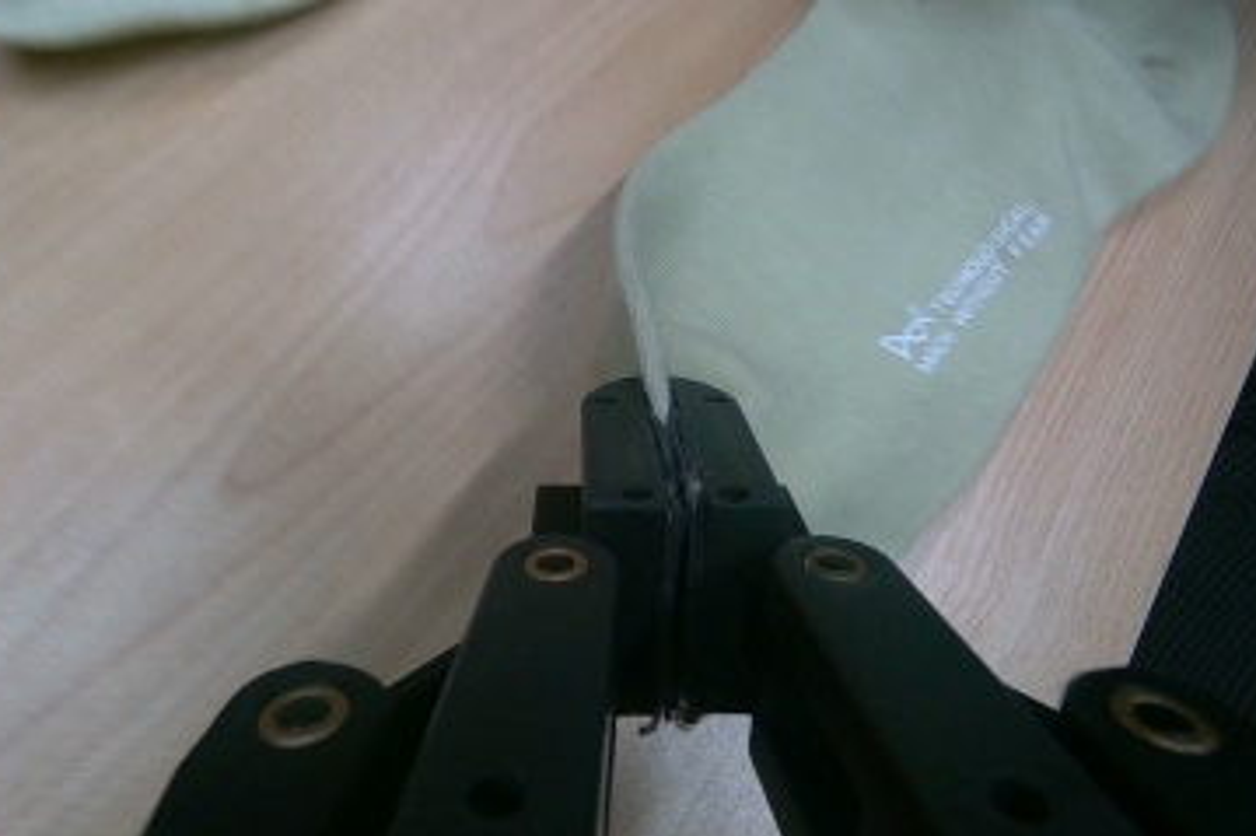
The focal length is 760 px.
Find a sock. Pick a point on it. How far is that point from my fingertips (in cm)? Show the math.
Where the fingertips would meet: at (645, 470), depth ≈ 11.4 cm
Sock: at (862, 218), depth ≈ 13.5 cm
Ahead = object depth − fingertip depth = 13.5 − 11.4 = 2.1 cm
Right of the fingertips ≈ 4.0 cm
Down from the fingertips ≈ -4.3 cm
Total distance = √(ahead² + right² + down²) = √(2.1² + 4.0² + (-4.3)²) = 6.2 cm
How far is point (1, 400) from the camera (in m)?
0.111
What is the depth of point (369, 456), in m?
0.116
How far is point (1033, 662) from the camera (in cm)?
12.0
